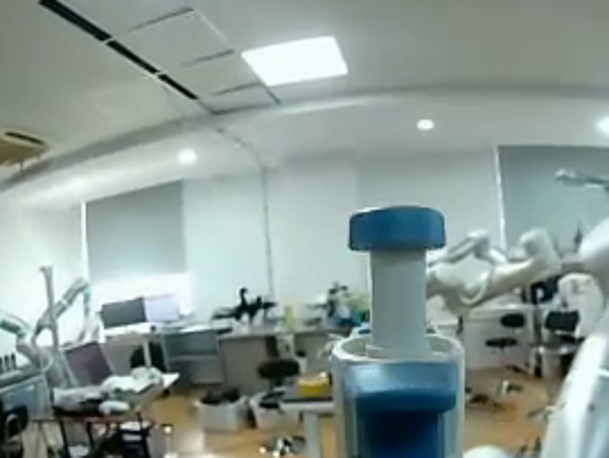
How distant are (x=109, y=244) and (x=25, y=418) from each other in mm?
4134

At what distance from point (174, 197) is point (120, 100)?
8.249ft

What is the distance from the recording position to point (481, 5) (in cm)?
237.7

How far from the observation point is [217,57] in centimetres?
297.0

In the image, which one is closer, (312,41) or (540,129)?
(312,41)

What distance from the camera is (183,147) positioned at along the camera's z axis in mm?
4503

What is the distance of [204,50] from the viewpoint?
2834 mm

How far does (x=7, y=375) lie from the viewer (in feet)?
9.459

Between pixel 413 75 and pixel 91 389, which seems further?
pixel 413 75

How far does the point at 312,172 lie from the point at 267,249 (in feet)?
3.274

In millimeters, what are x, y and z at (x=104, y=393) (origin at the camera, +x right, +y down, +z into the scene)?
(-918, 671, 1923)

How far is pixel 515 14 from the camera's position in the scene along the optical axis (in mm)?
2424

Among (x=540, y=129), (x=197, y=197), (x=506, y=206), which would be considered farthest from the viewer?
(x=197, y=197)

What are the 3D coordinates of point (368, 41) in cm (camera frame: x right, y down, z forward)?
(35.6, -122.0, 291.0)

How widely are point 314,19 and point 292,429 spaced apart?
288.1cm

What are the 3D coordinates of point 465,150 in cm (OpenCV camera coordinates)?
(173.9, -92.8, 509.2)

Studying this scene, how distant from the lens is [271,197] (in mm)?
5512

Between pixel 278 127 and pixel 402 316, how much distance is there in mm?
4285

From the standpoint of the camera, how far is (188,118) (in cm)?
403.0

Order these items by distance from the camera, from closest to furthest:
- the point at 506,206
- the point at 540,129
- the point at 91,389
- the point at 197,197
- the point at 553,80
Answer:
the point at 91,389, the point at 553,80, the point at 540,129, the point at 506,206, the point at 197,197

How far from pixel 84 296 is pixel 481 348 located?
12.115ft

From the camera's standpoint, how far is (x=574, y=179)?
205.0 cm

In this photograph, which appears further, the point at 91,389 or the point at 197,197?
the point at 197,197
